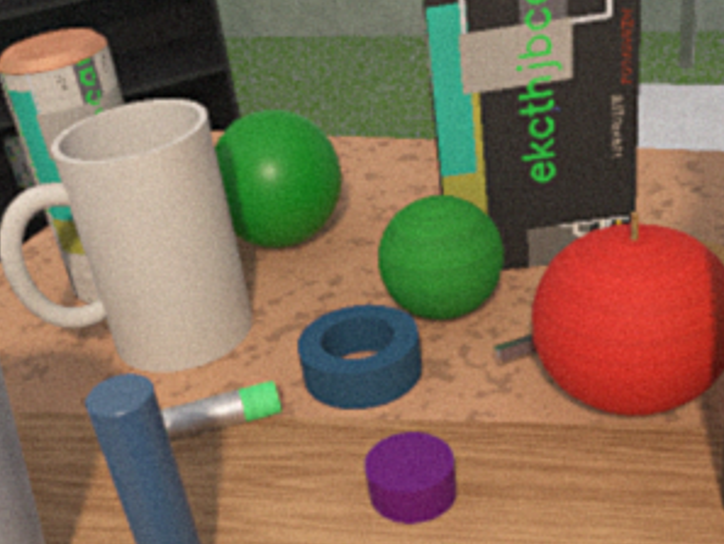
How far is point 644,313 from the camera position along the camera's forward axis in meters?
0.34

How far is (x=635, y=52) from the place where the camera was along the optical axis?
0.43 metres

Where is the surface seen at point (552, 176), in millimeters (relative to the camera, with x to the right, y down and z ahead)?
(87, -43, 461)

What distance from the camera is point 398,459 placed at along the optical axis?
350mm

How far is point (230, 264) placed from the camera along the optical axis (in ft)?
1.46

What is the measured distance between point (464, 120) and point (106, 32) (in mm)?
1596

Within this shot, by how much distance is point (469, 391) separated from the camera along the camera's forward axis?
406 millimetres

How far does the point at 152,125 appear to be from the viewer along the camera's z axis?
45.7cm

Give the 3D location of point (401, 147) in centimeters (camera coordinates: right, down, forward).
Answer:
(2.4, -7.9, 63.6)

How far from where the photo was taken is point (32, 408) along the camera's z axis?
436 millimetres

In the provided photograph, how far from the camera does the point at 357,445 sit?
1.262 feet
